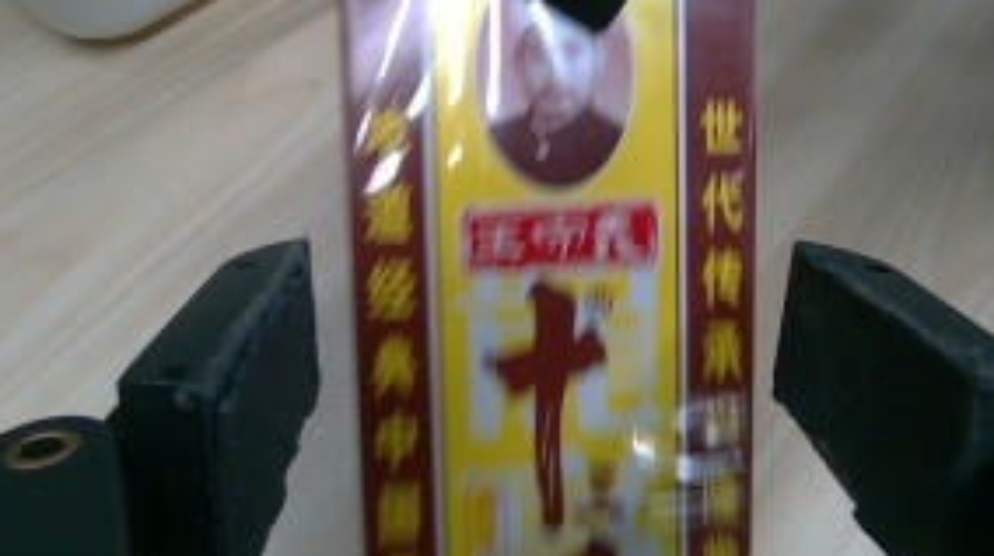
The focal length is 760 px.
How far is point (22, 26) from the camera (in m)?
0.232
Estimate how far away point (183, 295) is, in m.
0.183
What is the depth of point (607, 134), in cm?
11.1
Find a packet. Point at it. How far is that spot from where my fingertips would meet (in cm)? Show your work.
Where the fingertips would meet: at (547, 295), depth ≈ 11.4 cm
Packet: at (551, 173), depth ≈ 11.1 cm
Forward = object depth − fingertip depth = 11.1 − 11.4 = -0.3 cm
Right of the fingertips ≈ 0.0 cm
Down from the fingertips ≈ -1.8 cm
Distance = √(forward² + right² + down²) = √((-0.3)² + 0.0² + (-1.8)²) = 1.8 cm
